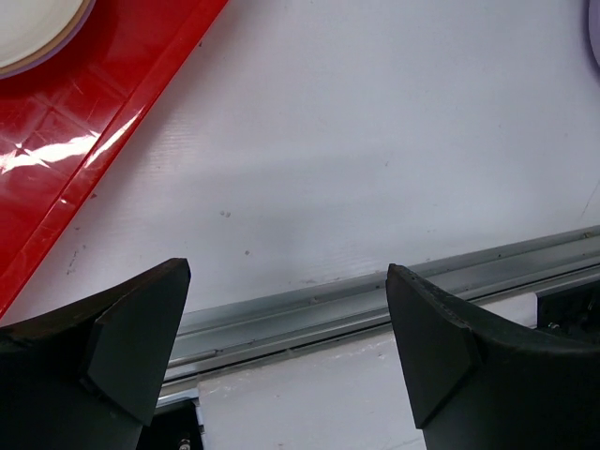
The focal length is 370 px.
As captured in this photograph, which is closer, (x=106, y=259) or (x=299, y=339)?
(x=106, y=259)

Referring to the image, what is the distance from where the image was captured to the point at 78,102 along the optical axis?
27.3 centimetres

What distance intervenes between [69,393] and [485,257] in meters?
0.44

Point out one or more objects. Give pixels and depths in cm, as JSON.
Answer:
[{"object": "cream plate", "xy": [28, 28], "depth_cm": 22.3}, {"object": "metal rail", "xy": [375, 291], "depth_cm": 38.6}]

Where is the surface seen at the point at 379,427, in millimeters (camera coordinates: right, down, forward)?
(87, 219, 403)

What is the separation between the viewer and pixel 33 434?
0.228ft

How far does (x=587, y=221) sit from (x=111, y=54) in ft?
1.82

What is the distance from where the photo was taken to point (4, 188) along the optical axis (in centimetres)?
26.6

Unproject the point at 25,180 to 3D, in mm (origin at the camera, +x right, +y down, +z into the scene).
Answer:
(-203, -36, 270)

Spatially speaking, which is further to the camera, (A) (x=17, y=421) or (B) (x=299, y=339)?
(B) (x=299, y=339)

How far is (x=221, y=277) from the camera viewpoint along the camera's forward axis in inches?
13.00

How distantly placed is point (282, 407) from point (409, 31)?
38.5 cm

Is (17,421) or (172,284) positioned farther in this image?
(172,284)

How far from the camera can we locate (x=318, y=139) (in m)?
0.34

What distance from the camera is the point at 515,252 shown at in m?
0.44

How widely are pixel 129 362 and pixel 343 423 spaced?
0.34 metres

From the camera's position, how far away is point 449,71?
37.0 cm

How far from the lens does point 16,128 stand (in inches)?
10.38
